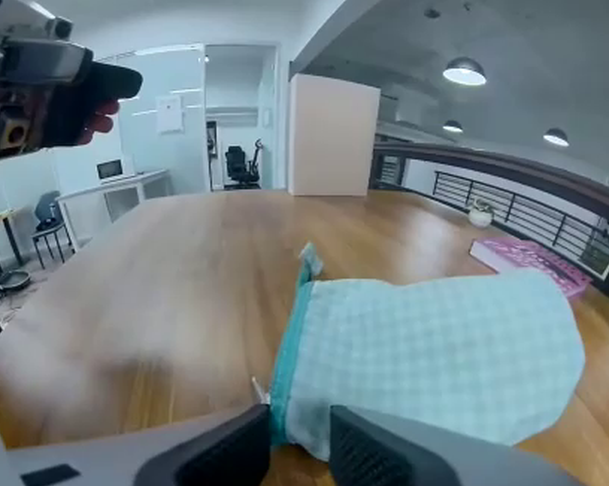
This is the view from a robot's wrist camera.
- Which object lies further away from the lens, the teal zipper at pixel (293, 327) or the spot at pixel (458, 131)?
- I think the spot at pixel (458, 131).
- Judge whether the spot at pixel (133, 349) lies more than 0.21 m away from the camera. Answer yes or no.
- No
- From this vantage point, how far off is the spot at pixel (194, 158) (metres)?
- Depth: 2.69 m.
